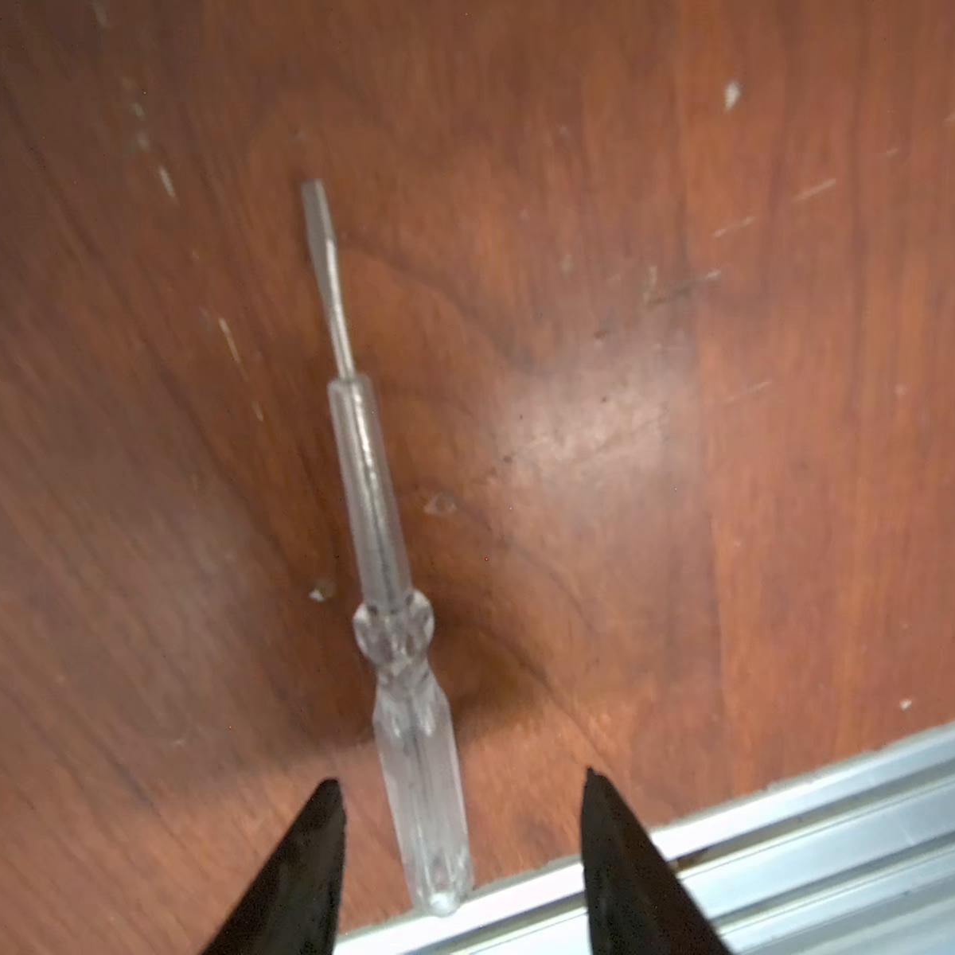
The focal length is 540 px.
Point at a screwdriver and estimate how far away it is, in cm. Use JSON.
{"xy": [389, 571], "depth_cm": 9.0}
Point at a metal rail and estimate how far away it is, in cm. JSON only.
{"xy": [954, 793], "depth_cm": 14.6}
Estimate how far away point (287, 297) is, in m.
0.077
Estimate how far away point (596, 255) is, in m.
0.081
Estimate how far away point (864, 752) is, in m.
0.136
